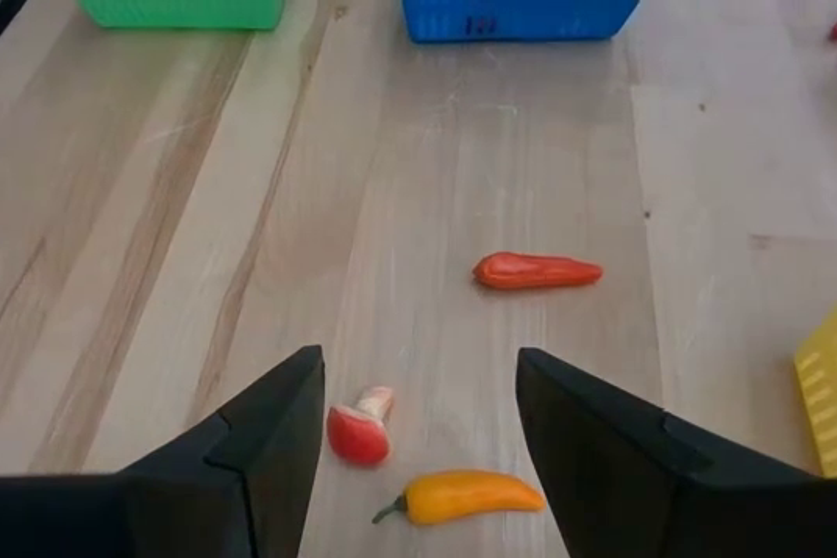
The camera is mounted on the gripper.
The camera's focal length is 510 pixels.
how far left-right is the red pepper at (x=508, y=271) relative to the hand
My estimate is 1.9 in to the right.
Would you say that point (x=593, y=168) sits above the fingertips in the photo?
Yes.
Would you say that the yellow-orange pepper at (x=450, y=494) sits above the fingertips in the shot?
No.
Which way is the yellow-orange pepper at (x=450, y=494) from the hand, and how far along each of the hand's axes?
0.7 in to the right, 3.1 in down and 1.9 in forward, gripper frame.
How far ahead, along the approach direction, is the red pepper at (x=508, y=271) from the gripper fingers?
Approx. 4.6 in.
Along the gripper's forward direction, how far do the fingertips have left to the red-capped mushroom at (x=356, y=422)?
It's 2.4 in.
